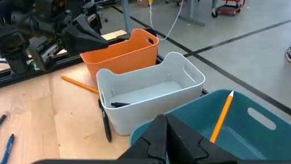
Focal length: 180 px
Does the orange pencil at x=220, y=119 lie beyond 100 millimeters of the camera?
[a] No
[b] Yes
b

Depth reading at the spot at x=279, y=34?
[a] 2515 millimeters
[b] 4746 millimeters
a

The teal bin at x=248, y=134: less than 600 millimeters from camera?
[a] No
[b] Yes
b

I need to know: is the spot at x=233, y=43 over 1000 millimeters from the camera?
[a] No
[b] Yes
b

